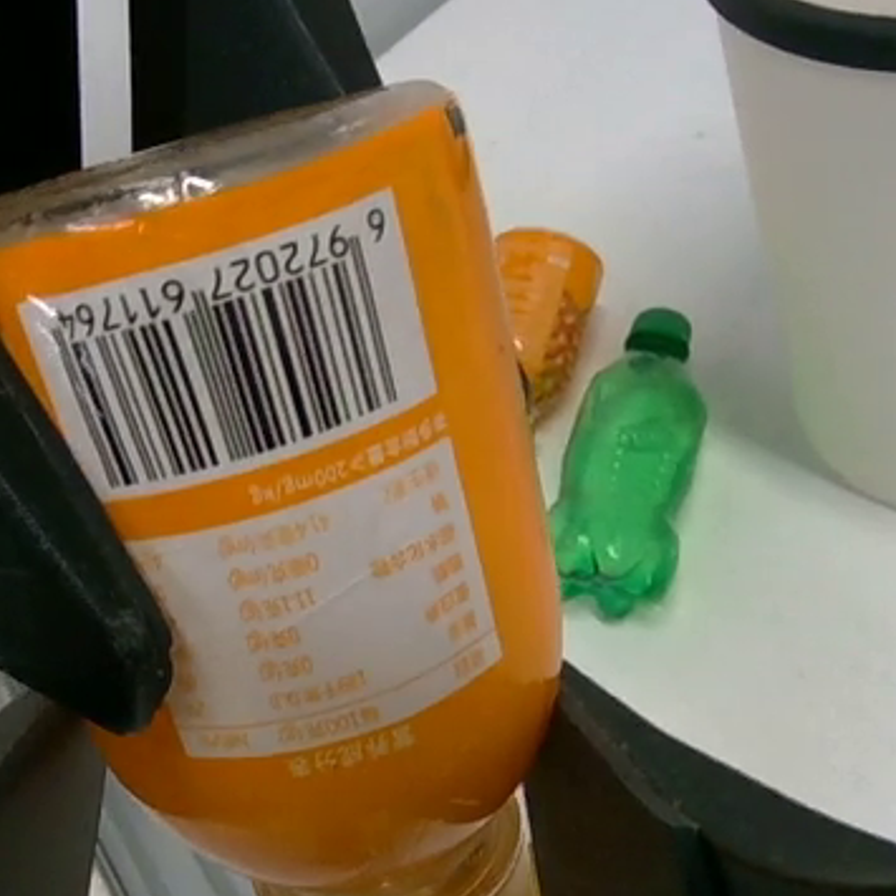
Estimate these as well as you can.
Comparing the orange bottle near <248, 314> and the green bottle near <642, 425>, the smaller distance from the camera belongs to the orange bottle.
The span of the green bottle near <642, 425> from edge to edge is 57mm.
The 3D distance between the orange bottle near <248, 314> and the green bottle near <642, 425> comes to 403mm.
